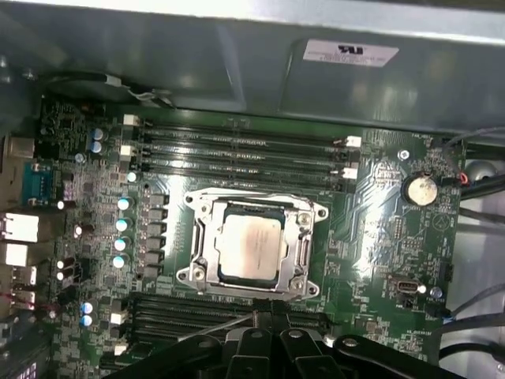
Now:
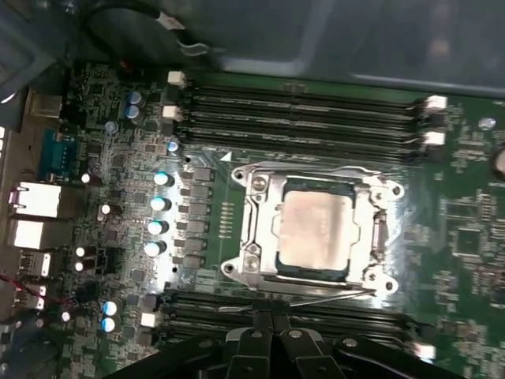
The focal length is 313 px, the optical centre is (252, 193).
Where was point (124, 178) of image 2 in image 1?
[94, 202]
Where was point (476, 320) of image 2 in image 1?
[383, 317]
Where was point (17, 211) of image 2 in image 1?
[5, 237]
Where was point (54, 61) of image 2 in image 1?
[22, 120]
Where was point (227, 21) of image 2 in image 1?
[165, 82]
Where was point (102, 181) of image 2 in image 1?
[75, 204]
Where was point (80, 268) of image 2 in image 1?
[60, 277]
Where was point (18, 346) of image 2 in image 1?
[18, 335]
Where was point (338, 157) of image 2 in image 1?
[273, 184]
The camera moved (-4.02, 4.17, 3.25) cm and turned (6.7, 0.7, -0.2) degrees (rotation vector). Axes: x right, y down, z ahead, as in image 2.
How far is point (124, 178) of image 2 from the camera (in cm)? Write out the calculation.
Match in image 1: (94, 202)
Lens distortion: small
Corrected for the turn = (94, 202) rotated by (-6.7, -0.7, 0.2) degrees = (87, 239)
Shift in y = 239 - 178 = 61 px
Pixels from centre = 239 - 193 = 46 px
Depth = (focal length * move down - pixels from centre * move ahead) / shift = (313 * 4.17 - 46 * 3.25) / 61 = (1305.21 - 149.5) / 61 = 1155.71 / 61 = 18.9 cm
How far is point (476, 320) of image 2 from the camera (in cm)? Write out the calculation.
Match in image 1: (383, 317)
Lens distortion: small
Corrected for the turn = (383, 317) rotated by (-6.7, -0.7, 0.2) degrees = (385, 361)
Shift in x = 385 - 476 = -91 px
Pixels from centre = 385 - 252 = 133 px
Depth = (focal length * move right - pixels from centre * move ahead) / shift = (313 * (-4.02) - 133 * 3.25) / (-91) = (-1258.26 - 432.25) / (-91) = -1690.51 / (-91) = 18.6 cm
